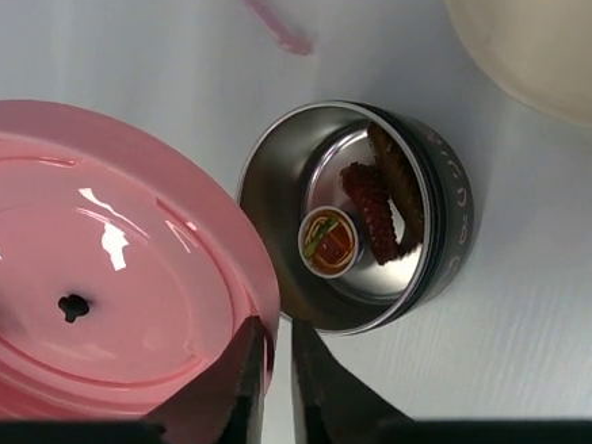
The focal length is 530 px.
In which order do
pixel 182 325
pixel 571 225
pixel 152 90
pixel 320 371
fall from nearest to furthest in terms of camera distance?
pixel 320 371 → pixel 182 325 → pixel 571 225 → pixel 152 90

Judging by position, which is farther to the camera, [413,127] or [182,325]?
[413,127]

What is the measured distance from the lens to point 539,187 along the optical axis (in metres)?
0.27

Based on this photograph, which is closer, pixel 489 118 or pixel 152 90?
pixel 489 118

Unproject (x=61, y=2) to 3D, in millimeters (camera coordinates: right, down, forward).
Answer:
(-225, -211, 515)

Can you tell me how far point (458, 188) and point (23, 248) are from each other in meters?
0.19

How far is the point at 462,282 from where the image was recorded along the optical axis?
0.953 ft

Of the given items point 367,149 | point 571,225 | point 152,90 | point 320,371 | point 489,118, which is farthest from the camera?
point 152,90

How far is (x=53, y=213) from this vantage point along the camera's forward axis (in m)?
0.14

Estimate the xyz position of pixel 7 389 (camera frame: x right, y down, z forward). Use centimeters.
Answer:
(-10.0, 5.8, 17.7)

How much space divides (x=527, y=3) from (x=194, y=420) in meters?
0.26

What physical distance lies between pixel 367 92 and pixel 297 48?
0.198 feet

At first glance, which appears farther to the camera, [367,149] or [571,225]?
[367,149]

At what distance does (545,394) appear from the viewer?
267mm

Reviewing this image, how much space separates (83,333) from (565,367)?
226mm

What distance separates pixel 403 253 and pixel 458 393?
8.5 cm

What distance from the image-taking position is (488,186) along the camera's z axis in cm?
28.0

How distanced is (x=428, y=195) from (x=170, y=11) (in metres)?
0.29

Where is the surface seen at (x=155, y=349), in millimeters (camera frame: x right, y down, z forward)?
(-45, 41, 167)

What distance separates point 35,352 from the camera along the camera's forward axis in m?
0.18

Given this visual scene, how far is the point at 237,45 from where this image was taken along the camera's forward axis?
379mm

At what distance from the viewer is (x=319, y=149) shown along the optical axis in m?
0.33

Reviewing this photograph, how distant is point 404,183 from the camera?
27.7 centimetres
